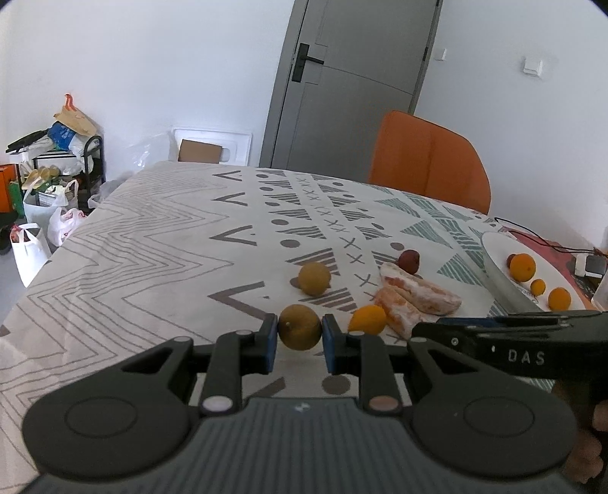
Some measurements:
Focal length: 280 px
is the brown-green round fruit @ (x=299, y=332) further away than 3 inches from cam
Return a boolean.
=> true
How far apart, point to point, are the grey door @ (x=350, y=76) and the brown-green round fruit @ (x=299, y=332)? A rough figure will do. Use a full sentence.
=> The brown-green round fruit @ (x=299, y=332) lies at a distance from the grey door @ (x=350, y=76) of about 65 inches.
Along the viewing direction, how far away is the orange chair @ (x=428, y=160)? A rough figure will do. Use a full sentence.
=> The photo places the orange chair @ (x=428, y=160) at a depth of 31 inches.
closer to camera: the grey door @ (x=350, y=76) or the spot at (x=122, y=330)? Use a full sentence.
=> Of the grey door @ (x=350, y=76) and the spot at (x=122, y=330), nearest the camera position is the spot at (x=122, y=330).
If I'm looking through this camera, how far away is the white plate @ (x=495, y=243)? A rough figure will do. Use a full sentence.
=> In this image, the depth of the white plate @ (x=495, y=243) is roughly 14 inches.
